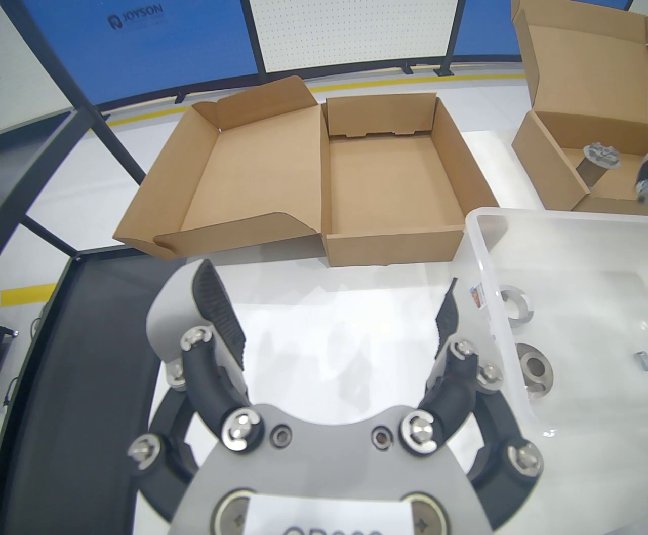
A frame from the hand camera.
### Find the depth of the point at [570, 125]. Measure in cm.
39.4 cm, roughly.

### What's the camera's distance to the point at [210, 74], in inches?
It's about 56.3 in away.

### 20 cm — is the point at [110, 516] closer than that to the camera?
no

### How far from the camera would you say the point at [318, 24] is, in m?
Roughly 1.178 m.

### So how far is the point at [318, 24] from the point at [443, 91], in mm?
Somewhere around 767 mm.

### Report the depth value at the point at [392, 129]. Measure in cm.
The camera is 45.6 cm from the point at [392, 129].

